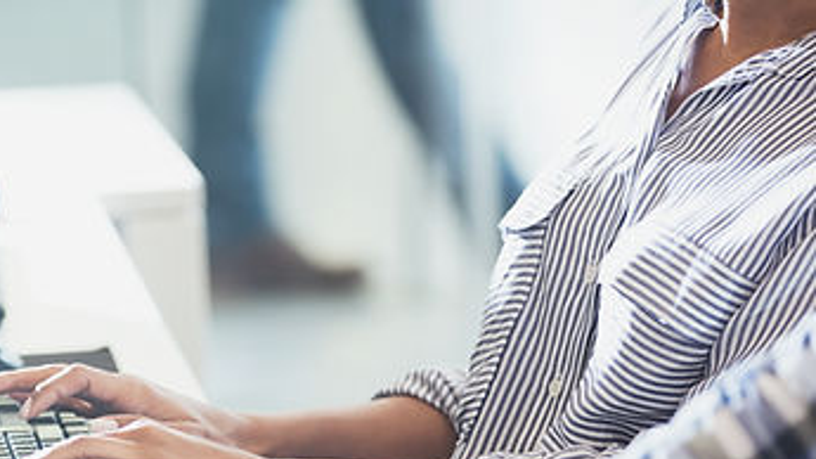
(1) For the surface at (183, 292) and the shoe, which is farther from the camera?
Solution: the shoe
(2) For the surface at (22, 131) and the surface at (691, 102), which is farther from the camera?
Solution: the surface at (22, 131)
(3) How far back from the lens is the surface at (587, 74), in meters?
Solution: 3.80 m
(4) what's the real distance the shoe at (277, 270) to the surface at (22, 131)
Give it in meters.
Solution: 1.67 m
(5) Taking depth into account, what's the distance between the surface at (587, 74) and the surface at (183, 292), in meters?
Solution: 1.16 m
